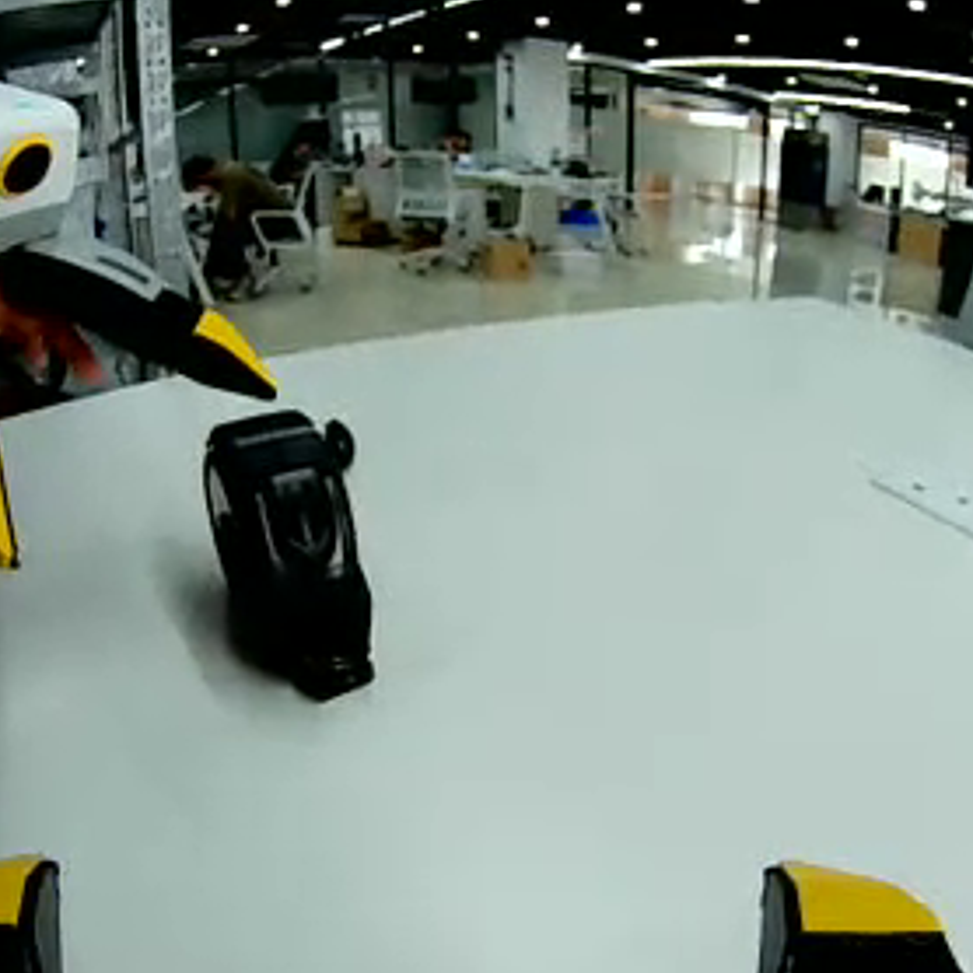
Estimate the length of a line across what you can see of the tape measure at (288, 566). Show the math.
Physical span ≈ 10.3 cm
Opposite edges: (274, 415), (301, 690)
Span in pixels = √((301 − 274)² + (690 − 415)²) = 276 px
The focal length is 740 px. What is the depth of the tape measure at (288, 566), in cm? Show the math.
Distance from the camera = focal length × physical span / span in pixels = 740 × 10.3 / 276 = 27.6 cm
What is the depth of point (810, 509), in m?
0.39
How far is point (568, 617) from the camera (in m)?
0.30
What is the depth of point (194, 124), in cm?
467.3
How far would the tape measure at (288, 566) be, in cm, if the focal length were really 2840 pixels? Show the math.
Distance from the camera = focal length × physical span / span in pixels = 2840 × 10.3 / 276 = 106.0 cm
